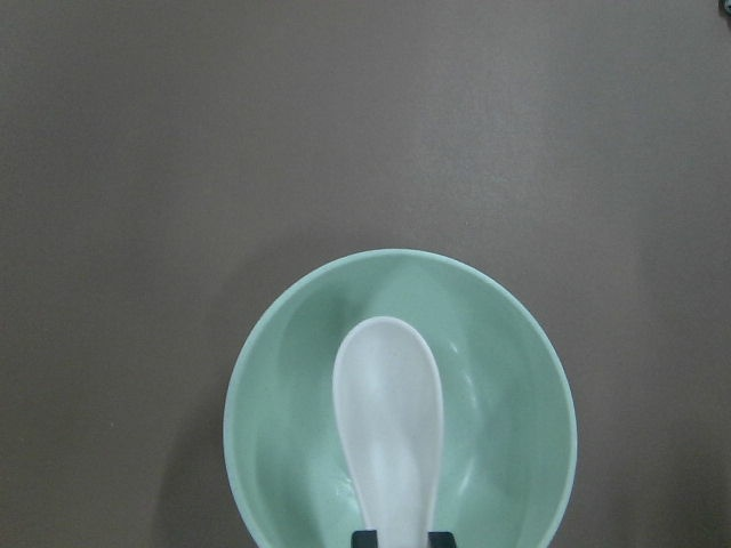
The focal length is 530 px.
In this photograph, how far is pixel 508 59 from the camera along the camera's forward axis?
33.3 cm

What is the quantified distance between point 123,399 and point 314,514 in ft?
0.32

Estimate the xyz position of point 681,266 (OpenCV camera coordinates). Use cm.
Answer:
(18.3, -0.6, 30.7)

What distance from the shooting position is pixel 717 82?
0.36m

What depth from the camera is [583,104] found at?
0.33 m

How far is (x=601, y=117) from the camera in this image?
1.090ft

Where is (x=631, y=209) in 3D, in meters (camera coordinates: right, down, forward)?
(0.157, -0.040, 0.314)

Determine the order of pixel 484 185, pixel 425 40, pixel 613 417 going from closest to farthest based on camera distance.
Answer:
pixel 613 417
pixel 484 185
pixel 425 40

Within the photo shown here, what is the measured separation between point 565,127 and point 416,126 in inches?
3.74

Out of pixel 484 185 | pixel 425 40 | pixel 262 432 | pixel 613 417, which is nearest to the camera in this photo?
pixel 262 432

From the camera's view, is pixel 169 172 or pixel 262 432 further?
pixel 169 172

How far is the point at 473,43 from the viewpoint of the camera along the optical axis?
0.33 metres

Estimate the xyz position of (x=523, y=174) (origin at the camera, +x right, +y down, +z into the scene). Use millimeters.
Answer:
(92, -60, 309)

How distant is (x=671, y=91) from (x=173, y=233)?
32.5 cm

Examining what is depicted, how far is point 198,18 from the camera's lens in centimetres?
30.4

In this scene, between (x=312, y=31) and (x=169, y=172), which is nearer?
(x=169, y=172)

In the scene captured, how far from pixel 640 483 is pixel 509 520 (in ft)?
0.30

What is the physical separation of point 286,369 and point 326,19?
0.705ft

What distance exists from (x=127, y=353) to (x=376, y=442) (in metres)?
0.13

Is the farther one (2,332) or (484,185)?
(484,185)

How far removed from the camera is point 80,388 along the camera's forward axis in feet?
0.76

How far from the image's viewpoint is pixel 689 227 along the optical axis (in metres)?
0.32

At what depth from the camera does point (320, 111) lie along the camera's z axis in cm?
29.8
